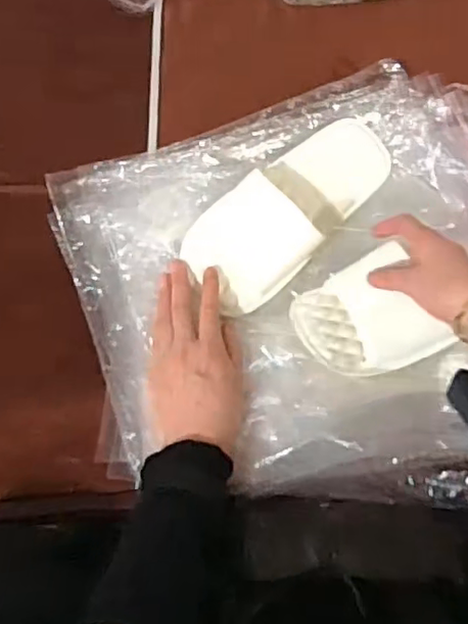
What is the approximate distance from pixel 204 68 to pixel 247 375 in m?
0.377

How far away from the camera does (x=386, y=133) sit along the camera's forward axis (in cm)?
60.9

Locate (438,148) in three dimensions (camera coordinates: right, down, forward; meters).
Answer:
(0.210, -0.169, 0.603)

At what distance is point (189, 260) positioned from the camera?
58.7cm

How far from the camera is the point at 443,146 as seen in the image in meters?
0.604

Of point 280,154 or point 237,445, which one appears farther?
point 280,154

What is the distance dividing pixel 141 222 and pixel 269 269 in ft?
0.429

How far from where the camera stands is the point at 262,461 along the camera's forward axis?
1.713ft

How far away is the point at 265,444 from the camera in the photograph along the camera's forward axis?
1.718ft

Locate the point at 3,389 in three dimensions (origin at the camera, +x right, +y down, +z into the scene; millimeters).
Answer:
(-190, 59, 549)

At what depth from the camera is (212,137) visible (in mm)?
611

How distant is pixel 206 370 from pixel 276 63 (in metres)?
0.404

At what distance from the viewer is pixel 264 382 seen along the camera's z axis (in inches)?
21.46

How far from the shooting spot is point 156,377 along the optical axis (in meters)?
0.546

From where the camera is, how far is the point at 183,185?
599 millimetres

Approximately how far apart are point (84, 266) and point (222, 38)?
1.133 feet

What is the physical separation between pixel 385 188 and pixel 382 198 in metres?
0.012

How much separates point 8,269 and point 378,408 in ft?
1.437

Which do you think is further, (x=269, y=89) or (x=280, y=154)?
(x=269, y=89)

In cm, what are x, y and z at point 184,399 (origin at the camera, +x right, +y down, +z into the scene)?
(-3.9, 6.7, 52.7)

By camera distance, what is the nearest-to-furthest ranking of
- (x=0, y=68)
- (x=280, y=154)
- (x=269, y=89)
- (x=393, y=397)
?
(x=393, y=397) → (x=280, y=154) → (x=269, y=89) → (x=0, y=68)

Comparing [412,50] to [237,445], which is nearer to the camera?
[237,445]

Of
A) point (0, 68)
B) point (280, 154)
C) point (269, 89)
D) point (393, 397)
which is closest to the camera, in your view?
point (393, 397)
